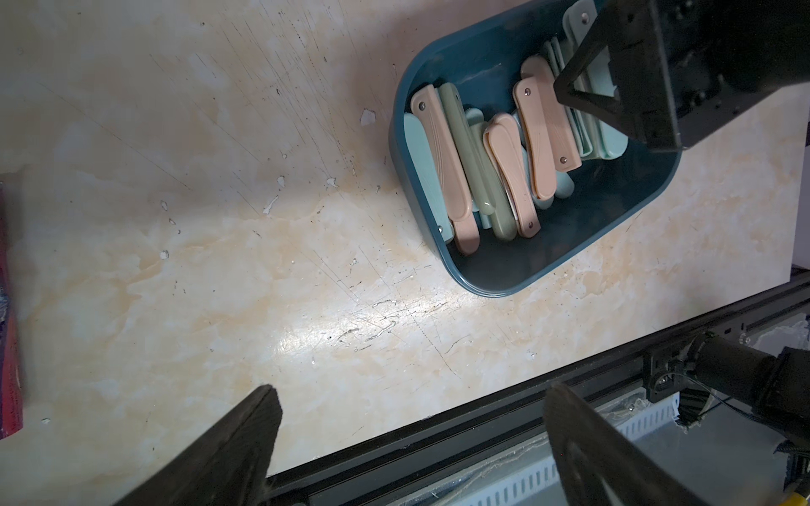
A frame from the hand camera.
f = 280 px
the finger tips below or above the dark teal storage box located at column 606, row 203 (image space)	Below.
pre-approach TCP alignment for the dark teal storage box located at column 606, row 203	178 mm to the right; 6 mm up.
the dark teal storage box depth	252 mm.
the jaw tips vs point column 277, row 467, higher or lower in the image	Higher.
